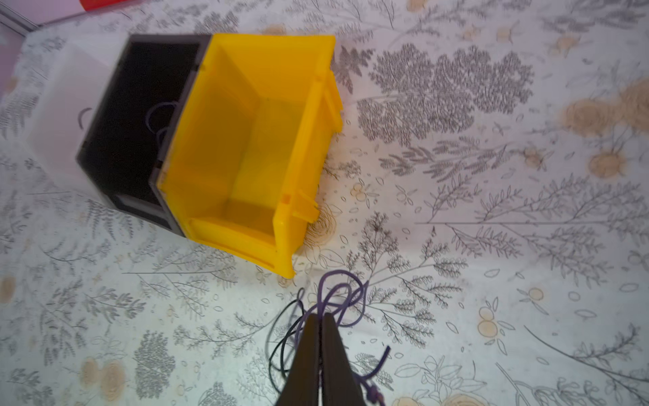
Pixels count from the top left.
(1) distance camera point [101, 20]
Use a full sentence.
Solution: The camera sees point [101, 20] at a depth of 43.5 cm.
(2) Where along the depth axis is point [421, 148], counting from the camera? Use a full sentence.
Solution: Seen from the camera, point [421, 148] lies at a depth of 21.5 cm.
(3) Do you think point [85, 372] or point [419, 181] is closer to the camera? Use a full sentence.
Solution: From the camera's viewpoint, the closer of point [85, 372] and point [419, 181] is point [419, 181].
